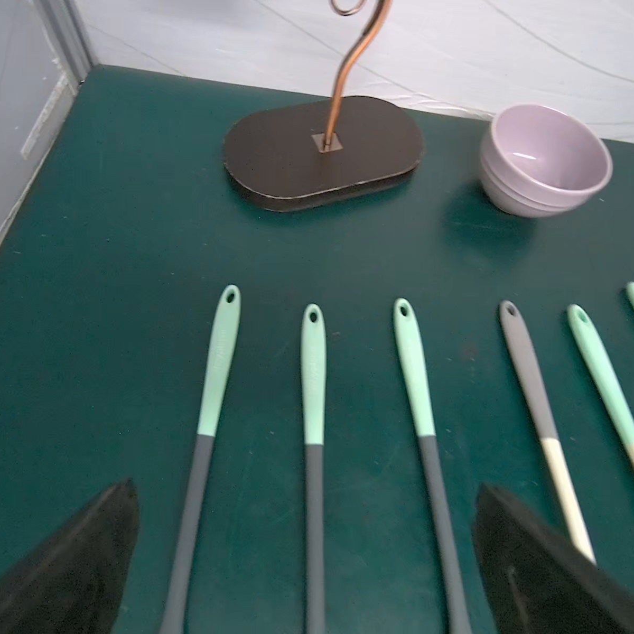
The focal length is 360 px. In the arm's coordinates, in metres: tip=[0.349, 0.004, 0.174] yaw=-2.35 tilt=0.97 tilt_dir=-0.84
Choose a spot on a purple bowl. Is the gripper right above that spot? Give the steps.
Purple bowl: at (544, 159)
Spot straight below the gripper: (283, 512)
Gap right in the image ≈ 0.256 m
Gap up in the image ≈ 0.295 m
Image right, in the arm's axes = (cos(yaw), sin(yaw)) = (cos(-2.35), sin(-2.35)) = (-0.703, -0.711)
Image up, in the arm's axes = (-sin(yaw), cos(yaw)) = (0.711, -0.703)
Move = gap right · image right + gap up · image up = 0.256 · (-0.703, -0.711) + 0.295 · (0.711, -0.703) = (0.030, -0.389) m
New position = tip + move = (0.349, 0.004) + (0.030, -0.389) = (0.379, -0.385) m
Length of the move = √(0.030² + (-0.389)²) = 0.390 m
Lined up (within 0.02 m)? 0.390 ≥ 0.02, so no
